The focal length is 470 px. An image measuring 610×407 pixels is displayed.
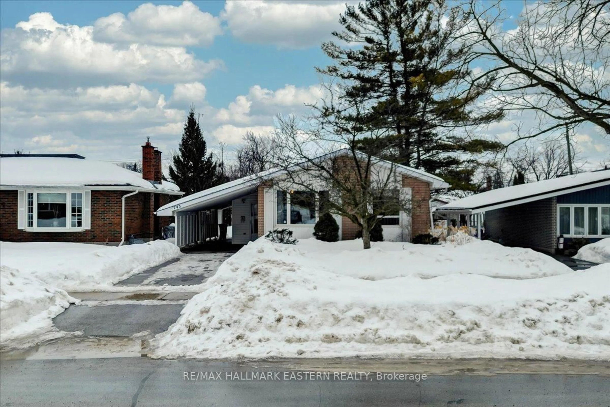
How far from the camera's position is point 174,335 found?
25.2 ft

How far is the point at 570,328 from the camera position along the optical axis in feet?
24.4

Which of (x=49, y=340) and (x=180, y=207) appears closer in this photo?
(x=49, y=340)

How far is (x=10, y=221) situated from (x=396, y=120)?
19501 millimetres

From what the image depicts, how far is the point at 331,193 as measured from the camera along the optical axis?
54.3 ft

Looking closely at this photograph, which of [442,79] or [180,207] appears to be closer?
[442,79]

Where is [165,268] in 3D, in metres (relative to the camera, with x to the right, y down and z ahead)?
(-4.73, 2.20, 16.08)

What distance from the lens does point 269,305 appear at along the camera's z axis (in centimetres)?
794

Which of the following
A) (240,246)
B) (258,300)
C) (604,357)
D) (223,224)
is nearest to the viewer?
(604,357)

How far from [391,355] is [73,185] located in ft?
56.5

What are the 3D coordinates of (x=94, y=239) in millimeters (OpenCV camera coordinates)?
(-8962, 1523, 20172)

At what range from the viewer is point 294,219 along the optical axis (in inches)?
827

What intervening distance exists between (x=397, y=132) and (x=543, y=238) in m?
11.3

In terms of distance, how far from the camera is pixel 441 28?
27484 millimetres

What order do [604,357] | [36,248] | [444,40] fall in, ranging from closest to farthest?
[604,357], [444,40], [36,248]

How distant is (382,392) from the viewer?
5586 mm

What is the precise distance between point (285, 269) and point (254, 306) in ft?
6.74

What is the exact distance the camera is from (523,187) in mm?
27531

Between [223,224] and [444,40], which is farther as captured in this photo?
[223,224]

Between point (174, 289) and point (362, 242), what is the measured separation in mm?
7868

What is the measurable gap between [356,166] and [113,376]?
15231 mm

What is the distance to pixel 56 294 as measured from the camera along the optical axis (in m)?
10.3

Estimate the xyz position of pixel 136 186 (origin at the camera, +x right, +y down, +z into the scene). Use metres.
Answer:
(-7.31, -0.73, 20.59)
